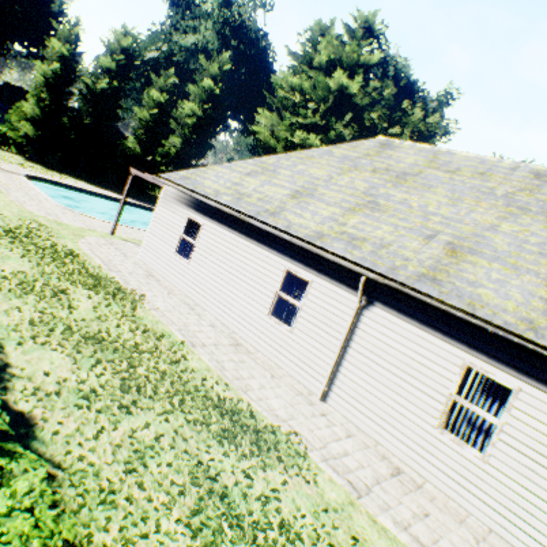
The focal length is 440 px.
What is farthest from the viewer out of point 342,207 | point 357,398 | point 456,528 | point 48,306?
point 342,207

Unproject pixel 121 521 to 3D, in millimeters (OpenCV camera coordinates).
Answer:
(-1810, 2886, 5333)

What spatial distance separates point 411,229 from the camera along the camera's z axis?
11596 mm

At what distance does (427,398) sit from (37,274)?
395 inches

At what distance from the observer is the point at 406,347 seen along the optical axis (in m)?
10.1

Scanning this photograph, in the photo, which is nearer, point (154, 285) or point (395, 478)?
point (395, 478)

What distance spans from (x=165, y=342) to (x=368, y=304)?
496 cm

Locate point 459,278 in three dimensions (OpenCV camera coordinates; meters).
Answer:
(3.97, 0.03, 9.92)

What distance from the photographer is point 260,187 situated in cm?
1462

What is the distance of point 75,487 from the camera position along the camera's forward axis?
5.45 metres

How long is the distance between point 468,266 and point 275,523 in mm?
6764

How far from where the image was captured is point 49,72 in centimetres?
3192

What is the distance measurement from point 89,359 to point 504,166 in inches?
505

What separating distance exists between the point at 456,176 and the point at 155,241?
10.7 metres

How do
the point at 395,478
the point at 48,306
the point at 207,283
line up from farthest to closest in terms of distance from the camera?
the point at 207,283 → the point at 48,306 → the point at 395,478

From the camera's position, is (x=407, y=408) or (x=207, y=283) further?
(x=207, y=283)

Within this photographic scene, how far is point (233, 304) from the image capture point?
13540 millimetres

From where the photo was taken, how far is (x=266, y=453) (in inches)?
312

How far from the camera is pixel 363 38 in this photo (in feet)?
136

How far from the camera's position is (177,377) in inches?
362

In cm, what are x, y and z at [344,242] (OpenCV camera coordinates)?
(180, -85, 1145)

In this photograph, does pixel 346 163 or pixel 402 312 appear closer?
pixel 402 312

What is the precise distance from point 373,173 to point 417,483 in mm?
8971
